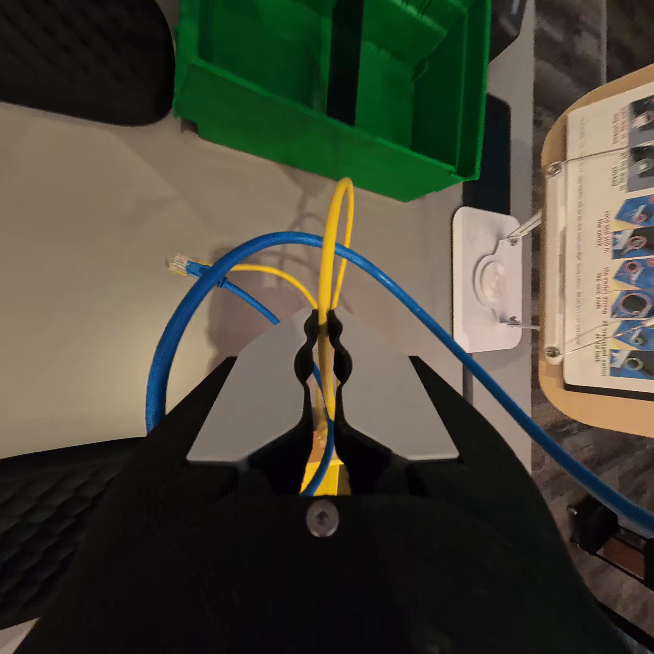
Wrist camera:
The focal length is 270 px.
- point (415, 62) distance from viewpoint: 0.37 meters
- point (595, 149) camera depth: 0.27 meters
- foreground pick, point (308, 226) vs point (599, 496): point (599, 496)
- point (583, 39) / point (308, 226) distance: 3.08 meters
